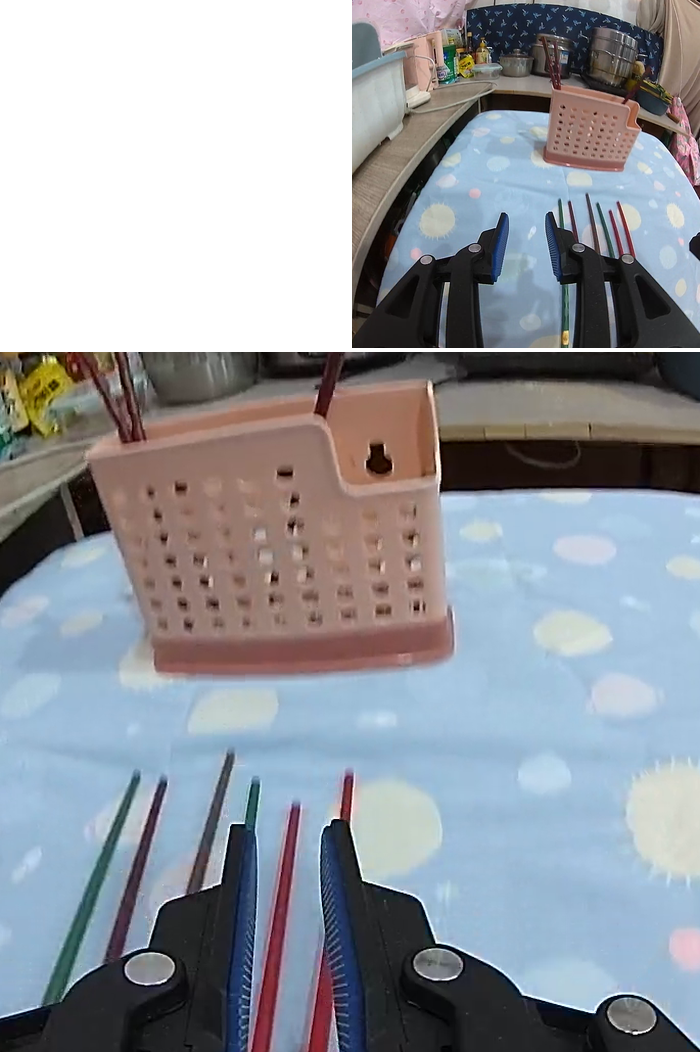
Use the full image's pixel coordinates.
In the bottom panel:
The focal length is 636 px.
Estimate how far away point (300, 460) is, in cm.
29.3
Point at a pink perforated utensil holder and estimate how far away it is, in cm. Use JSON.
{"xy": [278, 545], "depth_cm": 32.4}
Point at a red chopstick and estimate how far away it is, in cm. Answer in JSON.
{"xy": [278, 922], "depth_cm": 24.1}
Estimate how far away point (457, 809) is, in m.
0.268
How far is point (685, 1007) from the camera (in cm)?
17.0
